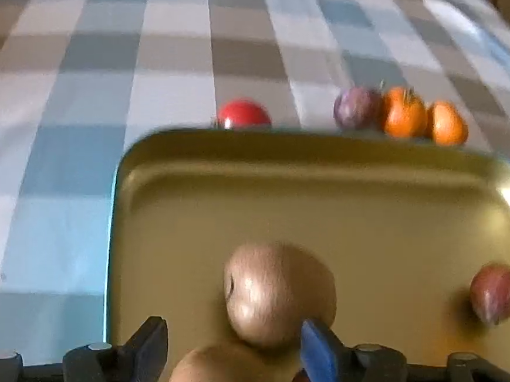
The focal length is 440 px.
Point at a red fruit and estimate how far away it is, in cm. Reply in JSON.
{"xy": [243, 114], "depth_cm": 27.1}
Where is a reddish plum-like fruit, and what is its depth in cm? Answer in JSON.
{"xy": [494, 294], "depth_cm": 22.4}
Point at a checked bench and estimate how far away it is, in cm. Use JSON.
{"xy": [0, 136], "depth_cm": 26.5}
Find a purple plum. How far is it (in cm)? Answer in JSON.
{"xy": [355, 108], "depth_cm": 30.3}
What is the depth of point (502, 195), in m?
0.30
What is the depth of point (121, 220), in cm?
23.3
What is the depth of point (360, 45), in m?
0.41
